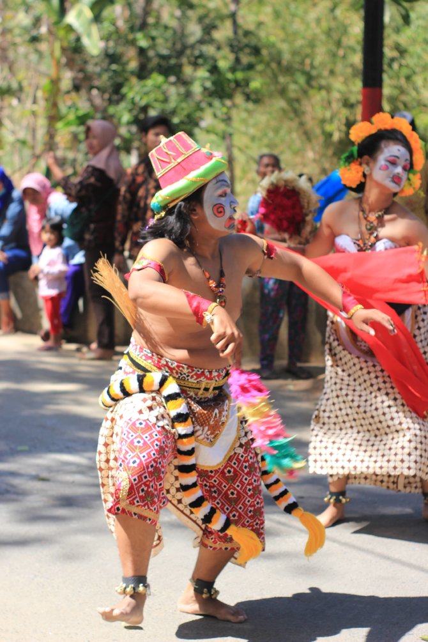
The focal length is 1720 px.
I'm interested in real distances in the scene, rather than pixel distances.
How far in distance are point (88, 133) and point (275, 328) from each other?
259 centimetres

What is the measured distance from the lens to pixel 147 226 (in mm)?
6466

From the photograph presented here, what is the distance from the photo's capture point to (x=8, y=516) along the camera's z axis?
27.7ft

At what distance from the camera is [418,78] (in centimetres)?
2434

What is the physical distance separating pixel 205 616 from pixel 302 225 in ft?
10.1

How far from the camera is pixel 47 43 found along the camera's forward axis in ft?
85.8

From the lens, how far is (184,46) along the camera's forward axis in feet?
67.6

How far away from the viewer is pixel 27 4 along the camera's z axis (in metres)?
21.8

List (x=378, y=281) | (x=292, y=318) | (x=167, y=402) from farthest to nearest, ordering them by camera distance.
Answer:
(x=292, y=318)
(x=378, y=281)
(x=167, y=402)

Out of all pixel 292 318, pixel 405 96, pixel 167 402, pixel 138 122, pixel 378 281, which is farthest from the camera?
pixel 405 96

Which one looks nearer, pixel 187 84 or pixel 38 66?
pixel 187 84

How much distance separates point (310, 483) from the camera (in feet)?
32.6

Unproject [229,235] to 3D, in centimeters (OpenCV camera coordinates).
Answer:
(6, -33, 672)

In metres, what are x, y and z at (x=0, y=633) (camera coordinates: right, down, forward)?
(-0.76, 1.11, 6.11)

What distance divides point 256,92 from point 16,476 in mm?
13463

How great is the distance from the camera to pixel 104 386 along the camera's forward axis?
1381 cm

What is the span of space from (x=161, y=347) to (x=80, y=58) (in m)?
15.6

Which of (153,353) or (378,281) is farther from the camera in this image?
(378,281)

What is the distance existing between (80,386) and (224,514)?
762cm

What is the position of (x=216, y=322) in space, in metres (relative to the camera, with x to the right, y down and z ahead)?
(0.01, 0.01, 5.45)

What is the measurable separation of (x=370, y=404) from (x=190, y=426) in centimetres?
273

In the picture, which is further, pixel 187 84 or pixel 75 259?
pixel 187 84

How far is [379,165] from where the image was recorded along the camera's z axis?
8.64 m
